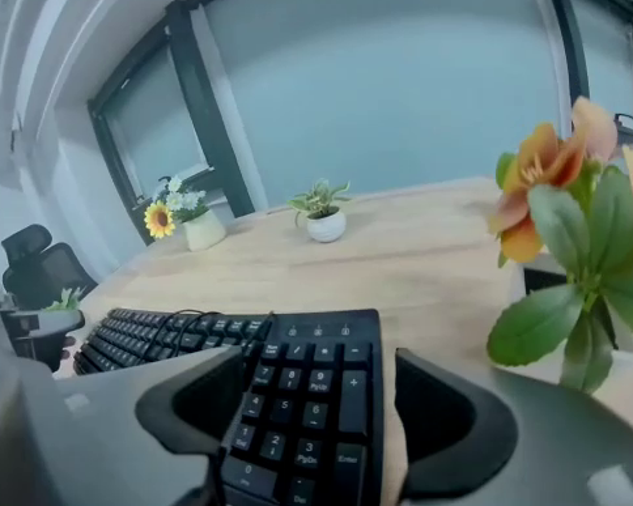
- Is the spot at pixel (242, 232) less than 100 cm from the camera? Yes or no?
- yes
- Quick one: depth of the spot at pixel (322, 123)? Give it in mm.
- about 710 mm
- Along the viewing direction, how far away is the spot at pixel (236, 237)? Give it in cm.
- about 45.8 cm
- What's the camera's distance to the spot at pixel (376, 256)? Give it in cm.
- about 24.8 cm
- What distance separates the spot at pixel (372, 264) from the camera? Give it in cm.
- about 23.8 cm
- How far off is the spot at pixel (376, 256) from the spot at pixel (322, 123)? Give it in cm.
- about 70.3 cm
